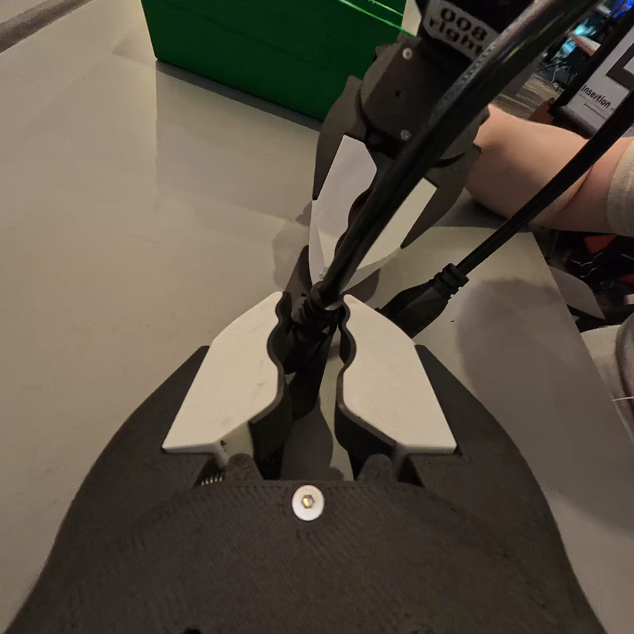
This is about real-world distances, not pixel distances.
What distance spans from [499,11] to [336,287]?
5.12 inches

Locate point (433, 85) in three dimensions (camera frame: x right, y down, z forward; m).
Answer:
(0.066, -0.130, 0.151)

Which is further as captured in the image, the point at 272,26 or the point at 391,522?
the point at 272,26

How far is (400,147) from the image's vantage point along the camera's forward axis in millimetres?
160

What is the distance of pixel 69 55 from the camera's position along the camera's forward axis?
25.2cm

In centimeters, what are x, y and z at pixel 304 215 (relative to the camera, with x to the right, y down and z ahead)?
(-1.1, -9.2, 24.4)

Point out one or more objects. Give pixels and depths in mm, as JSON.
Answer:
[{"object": "grey table", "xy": [134, 220], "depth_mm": 191}]

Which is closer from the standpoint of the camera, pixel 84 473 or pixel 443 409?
pixel 443 409

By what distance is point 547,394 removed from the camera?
228 mm

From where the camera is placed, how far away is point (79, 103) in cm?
22.7

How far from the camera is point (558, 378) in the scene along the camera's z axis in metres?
0.241

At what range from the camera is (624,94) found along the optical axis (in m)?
0.535

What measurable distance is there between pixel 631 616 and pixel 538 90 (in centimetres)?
557.9

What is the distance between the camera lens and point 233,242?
0.680ft

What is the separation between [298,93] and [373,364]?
13.64 inches

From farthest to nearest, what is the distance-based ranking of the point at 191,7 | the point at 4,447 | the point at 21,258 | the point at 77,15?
the point at 77,15, the point at 191,7, the point at 21,258, the point at 4,447

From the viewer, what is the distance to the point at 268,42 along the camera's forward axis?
0.868ft

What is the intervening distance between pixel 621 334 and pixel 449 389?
16.19 inches
